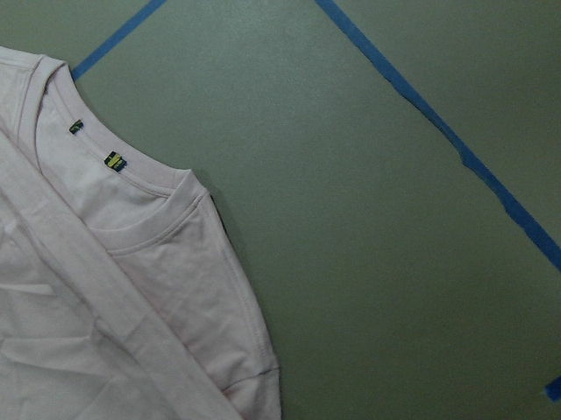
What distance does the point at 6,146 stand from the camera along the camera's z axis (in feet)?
1.129

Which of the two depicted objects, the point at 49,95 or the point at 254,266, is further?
the point at 49,95

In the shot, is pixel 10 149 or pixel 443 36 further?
pixel 10 149

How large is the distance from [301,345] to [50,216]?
0.224m

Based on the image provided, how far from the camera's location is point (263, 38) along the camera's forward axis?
0.311 metres

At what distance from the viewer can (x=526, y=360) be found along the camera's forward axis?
0.822 ft

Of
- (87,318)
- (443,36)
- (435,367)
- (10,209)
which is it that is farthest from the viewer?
(10,209)

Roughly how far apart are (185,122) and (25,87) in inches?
6.06

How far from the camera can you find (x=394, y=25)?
0.292m

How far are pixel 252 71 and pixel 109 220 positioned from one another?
0.526 feet

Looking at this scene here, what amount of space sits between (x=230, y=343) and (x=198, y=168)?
0.430ft

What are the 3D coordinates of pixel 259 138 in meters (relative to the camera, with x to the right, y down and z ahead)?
(-0.017, -0.052, 0.303)

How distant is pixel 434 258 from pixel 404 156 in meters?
0.072

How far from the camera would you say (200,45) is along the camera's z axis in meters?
0.321

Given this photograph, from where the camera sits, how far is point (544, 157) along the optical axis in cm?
26.3

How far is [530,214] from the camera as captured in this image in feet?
0.855

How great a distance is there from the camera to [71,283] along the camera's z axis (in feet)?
1.031

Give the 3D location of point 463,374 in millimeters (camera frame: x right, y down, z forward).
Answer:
(115, 105, 257)

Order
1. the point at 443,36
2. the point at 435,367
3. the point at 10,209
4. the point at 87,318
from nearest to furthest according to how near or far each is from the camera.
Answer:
the point at 435,367, the point at 443,36, the point at 87,318, the point at 10,209

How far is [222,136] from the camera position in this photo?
308 mm

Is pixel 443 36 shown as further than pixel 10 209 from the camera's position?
No

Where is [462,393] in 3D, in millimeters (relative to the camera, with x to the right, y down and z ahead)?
(114, 117, 255)

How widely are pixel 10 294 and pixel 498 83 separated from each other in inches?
15.71
